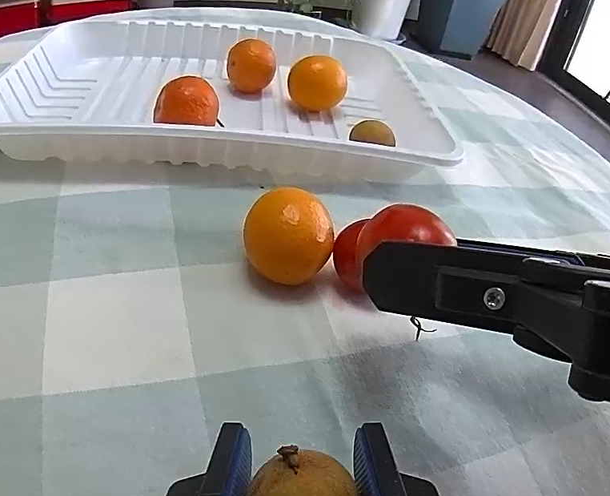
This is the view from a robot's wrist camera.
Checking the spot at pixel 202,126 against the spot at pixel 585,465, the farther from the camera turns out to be the spot at pixel 202,126.
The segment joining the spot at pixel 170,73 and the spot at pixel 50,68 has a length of 9.1 cm.
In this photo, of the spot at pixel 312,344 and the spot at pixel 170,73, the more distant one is the spot at pixel 170,73.
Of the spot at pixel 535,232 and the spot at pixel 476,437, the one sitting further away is the spot at pixel 535,232.
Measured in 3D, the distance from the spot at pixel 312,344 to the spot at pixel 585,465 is 11.8 cm.
